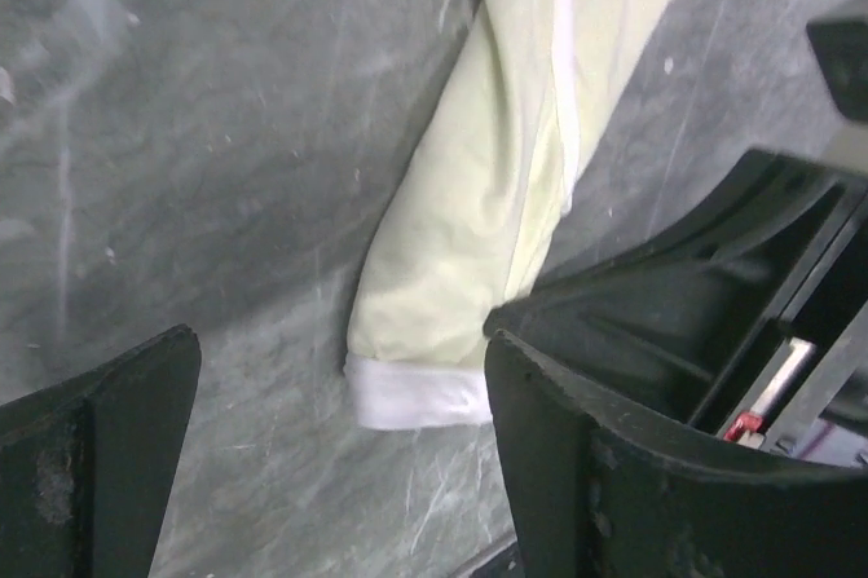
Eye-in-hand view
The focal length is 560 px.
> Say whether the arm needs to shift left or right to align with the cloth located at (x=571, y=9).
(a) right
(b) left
a
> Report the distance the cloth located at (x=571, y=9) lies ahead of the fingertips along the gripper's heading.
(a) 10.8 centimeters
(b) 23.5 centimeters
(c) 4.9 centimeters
a
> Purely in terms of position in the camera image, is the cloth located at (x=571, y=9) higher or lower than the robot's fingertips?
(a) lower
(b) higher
b
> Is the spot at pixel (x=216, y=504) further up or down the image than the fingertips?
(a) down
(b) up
a
